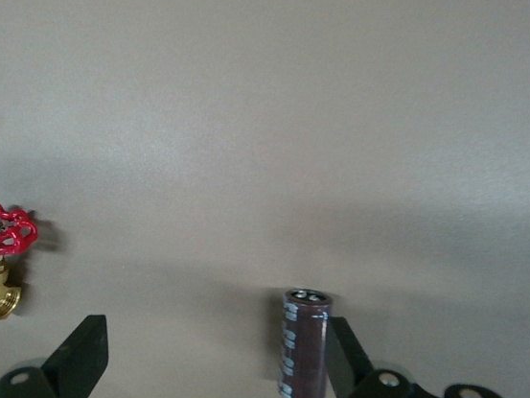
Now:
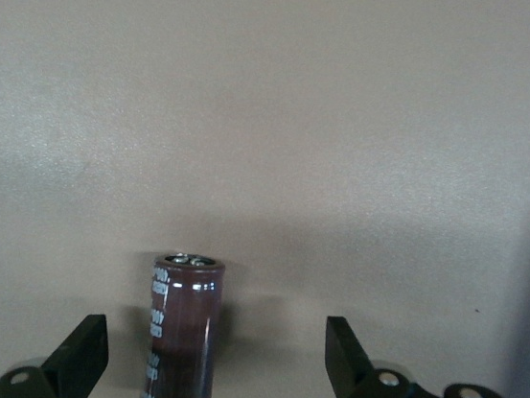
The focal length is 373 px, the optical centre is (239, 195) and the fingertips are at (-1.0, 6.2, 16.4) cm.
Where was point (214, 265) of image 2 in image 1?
[325, 300]
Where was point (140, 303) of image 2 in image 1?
[273, 322]
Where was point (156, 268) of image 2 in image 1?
[288, 303]
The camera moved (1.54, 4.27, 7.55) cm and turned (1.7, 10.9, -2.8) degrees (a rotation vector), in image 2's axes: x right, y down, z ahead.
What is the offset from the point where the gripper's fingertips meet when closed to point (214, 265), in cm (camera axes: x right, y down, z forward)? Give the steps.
In image 1: (325, 300)
Lens distortion: small
Without the rotation = (325, 300) rotated by (-1.7, -10.9, 2.8) degrees = (248, 312)
Parallax in y = 312 − 265 = 47 px
Pixels from centre = 312 − 195 = 117 px
Depth = (focal length × move down − pixels from centre × move ahead) ÷ parallax = (373 × 4.27 − 117 × 7.55) ÷ 47 = (1592.71 − 883.35) ÷ 47 = 709.36 ÷ 47 = 15.1 cm
Right of the camera = (x − centre x) × depth ÷ focal length = (214 − 239) × 15.1 ÷ 373 = -1.0 cm
Down from the camera = (y − centre y) × depth ÷ focal length = (265 − 195) × 15.1 ÷ 373 = 2.8 cm
From the fingertips = (right, down, depth) − fingertips = (-1.0, 2.8, 15.1) − (-1.0, 6.2, 16.4) = (0.0, -3.4, -1.3) cm
If I closed now, would that point be between the fingertips? no
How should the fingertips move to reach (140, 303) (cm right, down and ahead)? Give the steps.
In image 1: (273, 322)
Lens distortion: small
Without the rotation = (273, 322) rotated by (-1.7, -10.9, 2.8) degrees = (195, 335)
Parallax in x = 195 − 140 = 55 px
Pixels from centre = 195 − 239 = -44 px
Depth = (focal length × move right − pixels from centre × move ahead) ÷ parallax = (373 × 1.54 − (-44) × 7.55) ÷ 55 = (574.42 − (-332.2)) ÷ 55 = 906.62 ÷ 55 = 16.5 cm
Right of the camera = (x − centre x) × depth ÷ focal length = (140 − 239) × 16.5 ÷ 373 = -4.4 cm
Down from the camera = (y − centre y) × depth ÷ focal length = (303 − 195) × 16.5 ÷ 373 = 4.8 cm
From the fingertips = (right, down, depth) − fingertips = (-4.4, 4.8, 16.5) − (-1.0, 6.2, 16.4) = (-3.4, -1.4, 0.1) cm
If I closed now, would that point be between the fingertips? maybe
